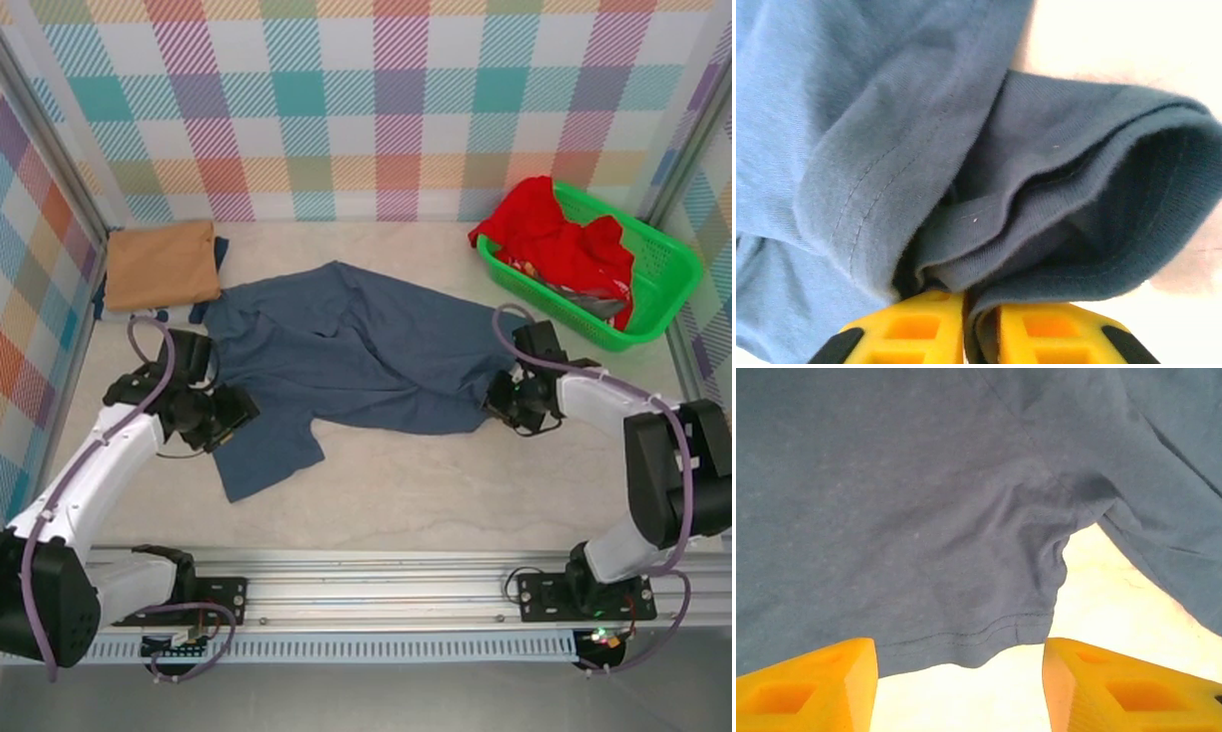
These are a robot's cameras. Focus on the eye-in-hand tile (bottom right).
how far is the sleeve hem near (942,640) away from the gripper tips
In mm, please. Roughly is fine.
126 mm.
